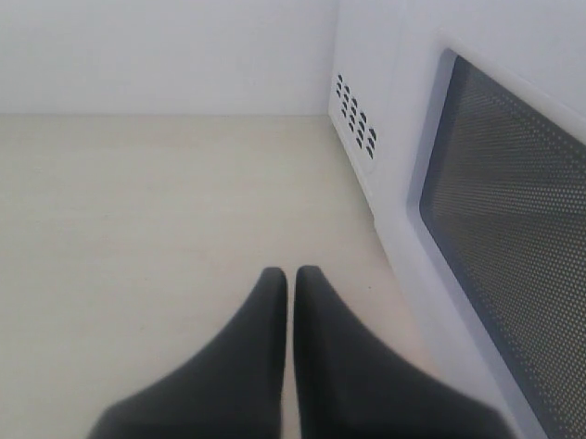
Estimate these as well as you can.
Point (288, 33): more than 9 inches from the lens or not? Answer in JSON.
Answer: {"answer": true}
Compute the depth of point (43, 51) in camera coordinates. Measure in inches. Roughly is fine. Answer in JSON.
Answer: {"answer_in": 21}
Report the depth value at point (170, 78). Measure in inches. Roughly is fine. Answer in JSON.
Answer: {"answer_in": 23}
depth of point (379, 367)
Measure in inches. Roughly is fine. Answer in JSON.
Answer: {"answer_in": 3}
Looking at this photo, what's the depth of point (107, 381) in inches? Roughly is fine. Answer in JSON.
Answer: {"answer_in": 11}
